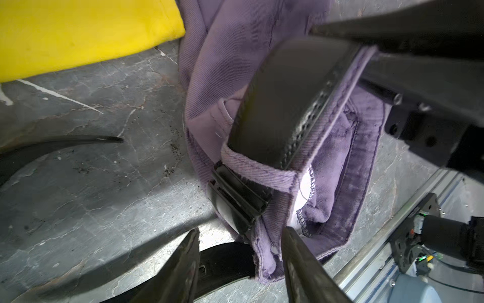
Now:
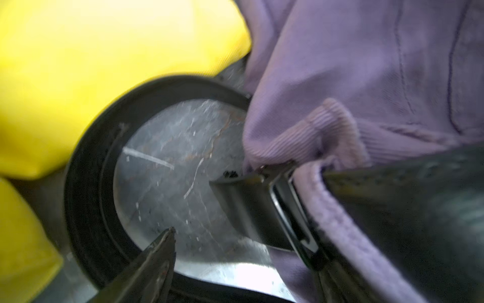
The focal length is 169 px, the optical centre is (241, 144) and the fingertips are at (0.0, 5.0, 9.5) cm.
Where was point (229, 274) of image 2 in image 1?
[155, 204]
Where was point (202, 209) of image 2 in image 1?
[132, 152]
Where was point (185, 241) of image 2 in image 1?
[112, 178]
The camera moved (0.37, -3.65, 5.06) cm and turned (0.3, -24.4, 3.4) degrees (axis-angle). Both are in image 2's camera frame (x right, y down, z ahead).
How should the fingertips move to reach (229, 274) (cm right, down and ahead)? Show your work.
Match in image 1: (155, 204)
Lens distortion: small
Corrected for the turn = (155, 204) rotated by (-0.3, 24.4, -3.4) degrees = (237, 201)
Disparity in y = 201 − 274 = -73 px
Pixels from centre = 201 − 144 = 57 px
Depth = (focal length × move down − pixels from centre × move ahead) / disparity = (169 × (-3.65) − 57 × 5.06) / (-73) = (-616.85 − 288.42) / (-73) = -905.27 / (-73) = 12.4 cm
Right of the camera ≈ -0.9 cm
Down from the camera ≈ 8.9 cm
Offset = (right, down, depth) − fingertips = (-0.9, 8.9, 12.4) − (0.0, 5.0, 9.5) = (-0.9, 3.9, 2.9) cm
Between the fingers? no
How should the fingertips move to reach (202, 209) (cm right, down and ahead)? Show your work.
Match in image 1: (132, 152)
Lens distortion: small, but non-square pixels can throw off triangulation
Depth ≈ 13.3 cm
Right of the camera ≈ -3.1 cm
Down from the camera ≈ 4.8 cm
Offset = (right, down, depth) − fingertips = (-3.1, 4.8, 13.3) − (0.0, 5.0, 9.5) = (-3.1, -0.2, 3.8) cm
Between the fingers? no
